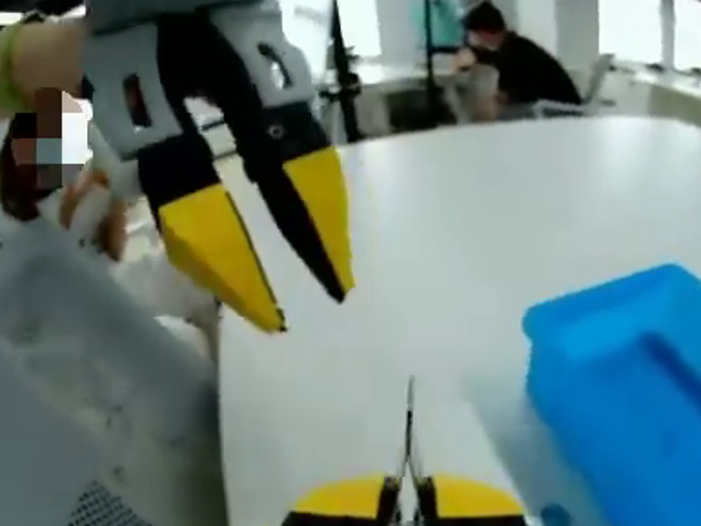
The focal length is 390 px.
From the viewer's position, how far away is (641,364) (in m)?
0.176

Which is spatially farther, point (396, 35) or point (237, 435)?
point (396, 35)

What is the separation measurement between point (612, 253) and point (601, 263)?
2.3 centimetres

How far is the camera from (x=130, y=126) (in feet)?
0.328

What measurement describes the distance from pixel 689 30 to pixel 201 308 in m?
5.964

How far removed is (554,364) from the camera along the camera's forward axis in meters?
0.149

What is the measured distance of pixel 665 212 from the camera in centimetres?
33.0

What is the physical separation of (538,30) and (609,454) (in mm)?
3872

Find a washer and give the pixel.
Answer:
(556,517)

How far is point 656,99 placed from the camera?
81.62 inches

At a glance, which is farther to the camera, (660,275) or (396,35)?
(396,35)

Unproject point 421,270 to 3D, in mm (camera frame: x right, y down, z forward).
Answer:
(57, 6, 306)

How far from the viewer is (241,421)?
20.5cm

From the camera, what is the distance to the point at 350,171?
0.545 metres

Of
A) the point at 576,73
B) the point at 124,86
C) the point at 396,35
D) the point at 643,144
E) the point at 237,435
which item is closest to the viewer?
the point at 124,86

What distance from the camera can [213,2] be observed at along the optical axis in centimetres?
11.9

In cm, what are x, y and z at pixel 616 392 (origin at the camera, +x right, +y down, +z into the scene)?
(14.4, 7.1, 16.6)

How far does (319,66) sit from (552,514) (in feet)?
2.403
